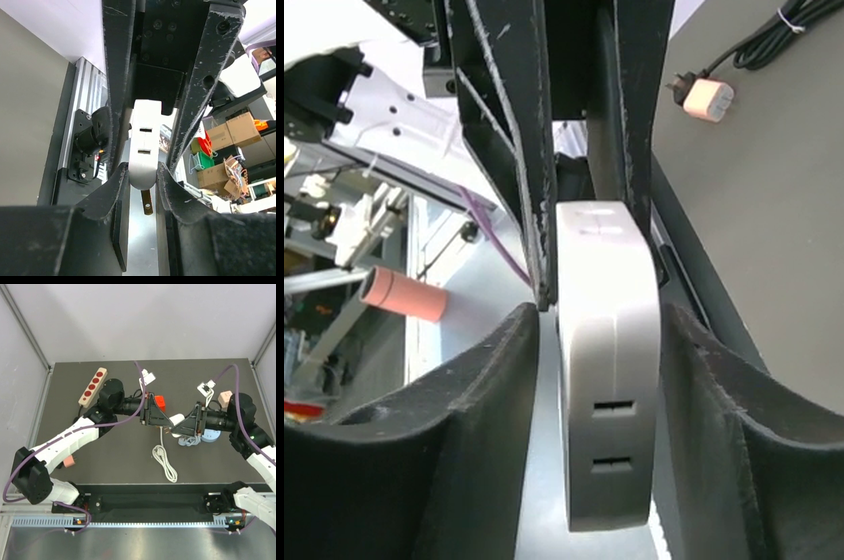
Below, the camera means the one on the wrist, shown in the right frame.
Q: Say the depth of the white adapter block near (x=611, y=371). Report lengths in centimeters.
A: 9 cm.
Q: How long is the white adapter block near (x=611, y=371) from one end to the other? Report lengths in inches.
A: It's about 3 in long.
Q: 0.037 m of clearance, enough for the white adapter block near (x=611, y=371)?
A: Yes.
